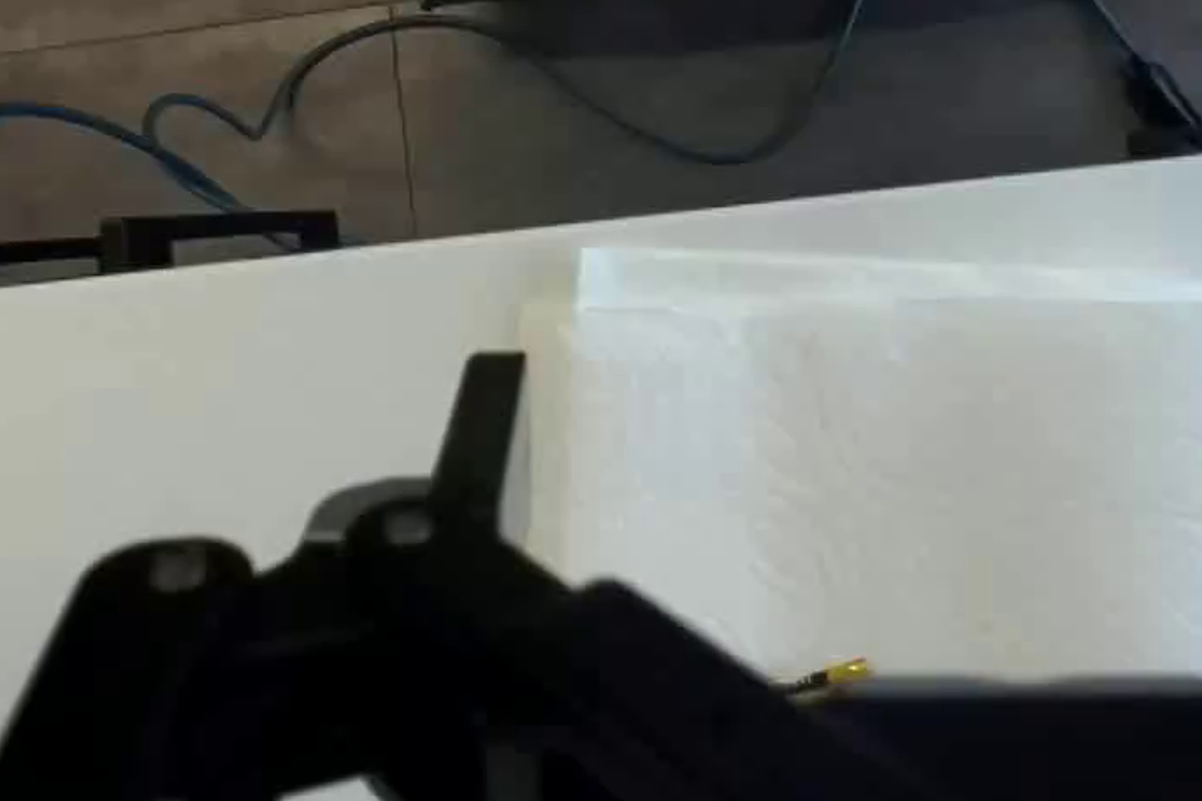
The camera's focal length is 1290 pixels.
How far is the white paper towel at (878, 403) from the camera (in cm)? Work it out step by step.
True span ≈ 10.4 cm
Edge pixels: (875, 666), (881, 262)
Span in the image = √((881 - 875)² + (666 - 262)²) = 404 px
Distance = focal length · true span / span in the image = 1290 · 10.4 / 404 = 33.2 cm
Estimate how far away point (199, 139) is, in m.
1.27
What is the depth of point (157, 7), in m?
1.27
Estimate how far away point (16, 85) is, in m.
1.30
